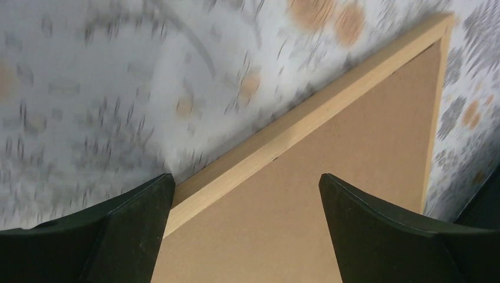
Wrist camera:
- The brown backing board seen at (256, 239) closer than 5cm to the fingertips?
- Nope.
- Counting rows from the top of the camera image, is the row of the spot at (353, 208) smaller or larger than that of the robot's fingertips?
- Larger.
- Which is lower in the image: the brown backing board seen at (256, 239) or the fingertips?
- The brown backing board seen at (256, 239).
